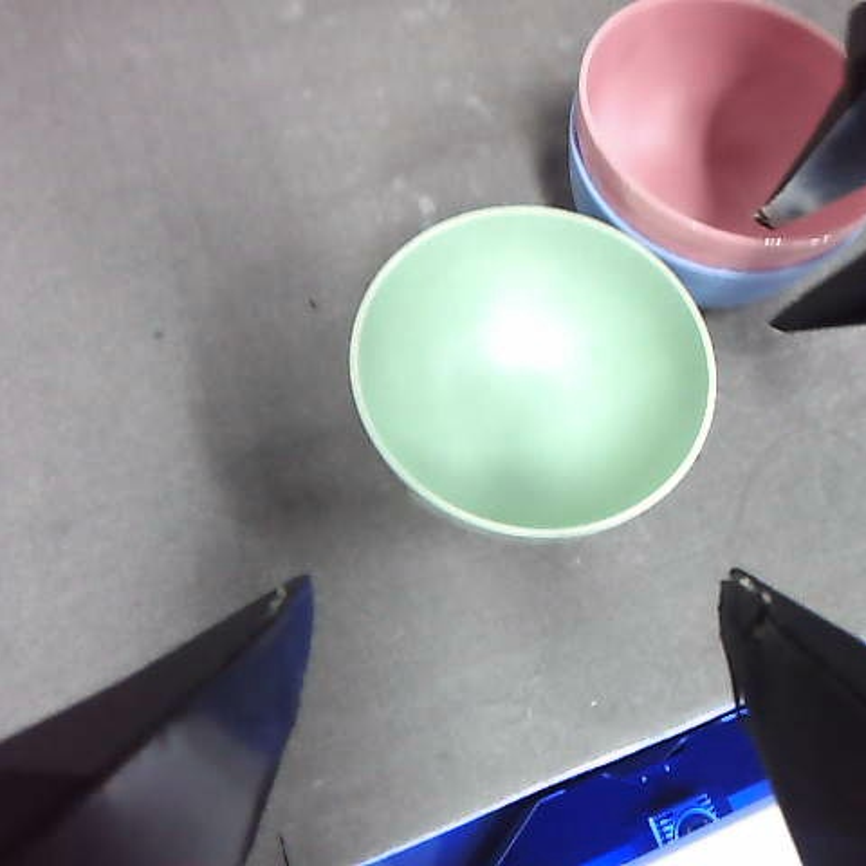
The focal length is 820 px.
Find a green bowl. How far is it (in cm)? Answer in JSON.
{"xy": [534, 368], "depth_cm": 39.7}
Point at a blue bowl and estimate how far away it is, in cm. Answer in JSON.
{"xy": [704, 276], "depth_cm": 36.2}
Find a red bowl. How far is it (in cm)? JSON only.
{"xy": [697, 110], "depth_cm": 43.6}
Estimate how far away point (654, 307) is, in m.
0.357
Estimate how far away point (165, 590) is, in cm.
35.5
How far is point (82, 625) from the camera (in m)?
0.347
